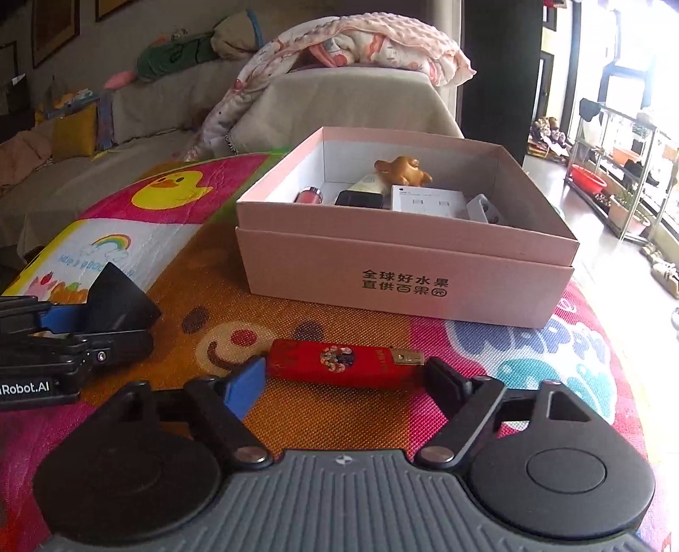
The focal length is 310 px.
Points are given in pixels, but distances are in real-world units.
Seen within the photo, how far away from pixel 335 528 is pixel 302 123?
0.488 m

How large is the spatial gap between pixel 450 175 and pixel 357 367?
255 mm

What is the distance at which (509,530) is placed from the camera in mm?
34

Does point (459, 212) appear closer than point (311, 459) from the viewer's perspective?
No

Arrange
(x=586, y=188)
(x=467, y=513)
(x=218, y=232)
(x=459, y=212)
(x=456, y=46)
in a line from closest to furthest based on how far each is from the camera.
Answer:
(x=467, y=513), (x=459, y=212), (x=218, y=232), (x=456, y=46), (x=586, y=188)

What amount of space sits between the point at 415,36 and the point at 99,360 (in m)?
0.554

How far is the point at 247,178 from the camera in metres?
0.364

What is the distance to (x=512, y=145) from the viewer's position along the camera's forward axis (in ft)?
2.767

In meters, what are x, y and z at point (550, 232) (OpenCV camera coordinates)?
(0.133, -0.034, 0.170)

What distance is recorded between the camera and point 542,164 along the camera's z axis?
2.333 meters

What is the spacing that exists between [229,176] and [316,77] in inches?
7.61

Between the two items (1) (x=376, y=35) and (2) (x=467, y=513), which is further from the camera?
(1) (x=376, y=35)

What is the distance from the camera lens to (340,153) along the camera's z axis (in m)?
0.319

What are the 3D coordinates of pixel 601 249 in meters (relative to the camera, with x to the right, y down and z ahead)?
(1.395, -0.193, 1.279)

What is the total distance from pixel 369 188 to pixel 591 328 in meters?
0.228

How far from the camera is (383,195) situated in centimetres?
28.1

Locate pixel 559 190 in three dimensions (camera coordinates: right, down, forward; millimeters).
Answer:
(1616, -708, 1884)

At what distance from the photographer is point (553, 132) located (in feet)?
7.979

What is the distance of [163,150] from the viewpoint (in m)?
0.770

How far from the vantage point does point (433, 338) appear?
0.177 meters

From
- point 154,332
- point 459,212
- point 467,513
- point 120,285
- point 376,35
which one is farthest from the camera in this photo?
point 376,35

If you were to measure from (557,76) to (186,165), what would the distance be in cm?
379.9

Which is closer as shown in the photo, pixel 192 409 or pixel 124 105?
pixel 192 409
